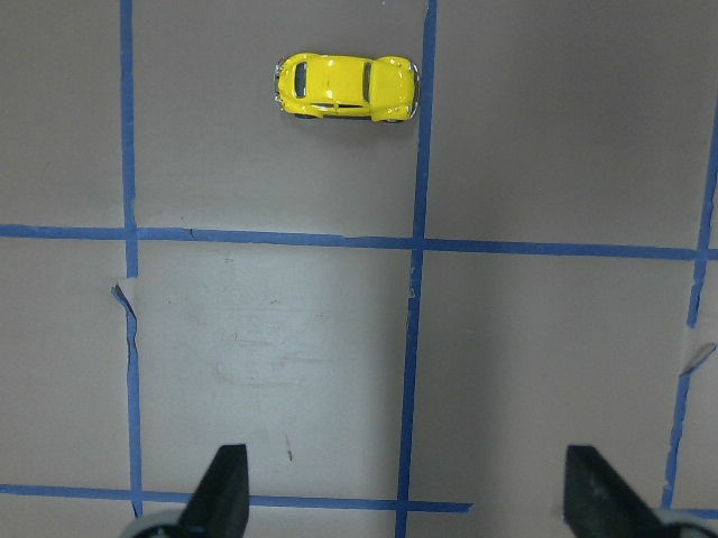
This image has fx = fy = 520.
Teleop check — nudging the hand 50 cm forward, would it still be short of the car? -> No
can u tell if the car is left or right of gripper -> Left
Operator here: in the gripper camera, should I jog up or down to aim at the car? -> Up
